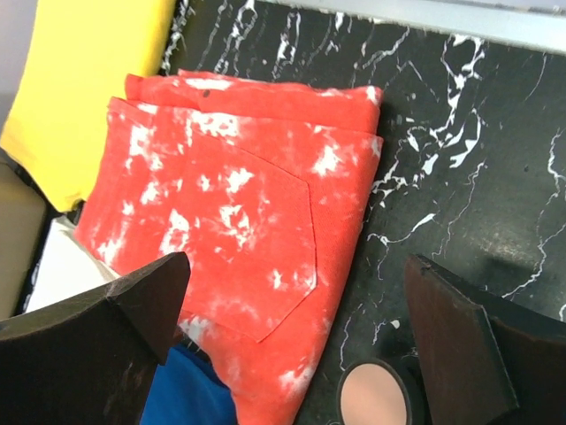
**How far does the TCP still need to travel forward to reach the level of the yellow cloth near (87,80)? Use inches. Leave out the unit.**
13.2

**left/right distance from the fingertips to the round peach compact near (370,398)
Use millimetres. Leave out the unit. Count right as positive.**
+40

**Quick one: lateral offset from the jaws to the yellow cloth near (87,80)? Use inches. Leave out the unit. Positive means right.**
-10.1

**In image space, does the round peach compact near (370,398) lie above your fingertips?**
no

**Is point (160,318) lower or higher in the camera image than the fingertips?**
lower

